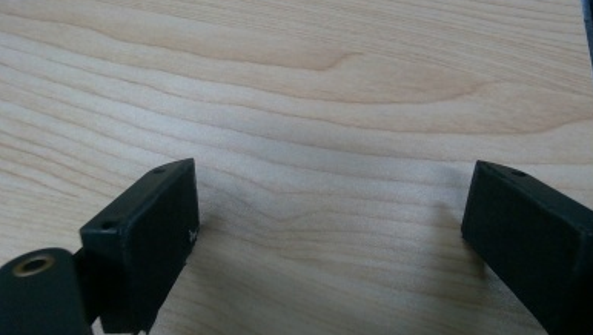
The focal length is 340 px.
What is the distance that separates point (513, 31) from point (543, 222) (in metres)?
0.111

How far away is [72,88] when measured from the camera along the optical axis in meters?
0.131

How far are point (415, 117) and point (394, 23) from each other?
0.160ft

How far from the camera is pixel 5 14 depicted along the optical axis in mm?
150

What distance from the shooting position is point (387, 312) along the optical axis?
94mm

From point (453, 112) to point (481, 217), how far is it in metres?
0.052

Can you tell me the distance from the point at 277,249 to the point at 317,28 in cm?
9.6

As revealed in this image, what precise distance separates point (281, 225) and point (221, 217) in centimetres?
1.9

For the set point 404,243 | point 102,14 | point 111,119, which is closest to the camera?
point 404,243

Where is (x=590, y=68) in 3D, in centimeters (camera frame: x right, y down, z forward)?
(11.7, -3.9, 13.1)

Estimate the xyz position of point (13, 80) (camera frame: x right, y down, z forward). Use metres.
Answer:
(-0.114, -0.035, 0.133)

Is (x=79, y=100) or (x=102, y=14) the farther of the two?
(x=102, y=14)

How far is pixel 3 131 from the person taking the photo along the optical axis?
0.123 meters

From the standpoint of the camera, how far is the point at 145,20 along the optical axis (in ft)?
0.483

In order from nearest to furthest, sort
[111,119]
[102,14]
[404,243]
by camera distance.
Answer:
[404,243] < [111,119] < [102,14]

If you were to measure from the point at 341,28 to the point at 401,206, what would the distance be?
8.2cm

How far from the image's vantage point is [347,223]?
106mm

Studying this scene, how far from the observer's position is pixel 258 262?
0.331 feet

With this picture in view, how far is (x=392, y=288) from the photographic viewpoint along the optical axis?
97 mm

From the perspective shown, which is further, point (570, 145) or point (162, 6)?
point (162, 6)

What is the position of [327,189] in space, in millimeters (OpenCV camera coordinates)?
(10, 7, 111)

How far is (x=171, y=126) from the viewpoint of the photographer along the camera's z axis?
0.122 metres

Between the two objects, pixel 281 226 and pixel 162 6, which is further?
pixel 162 6
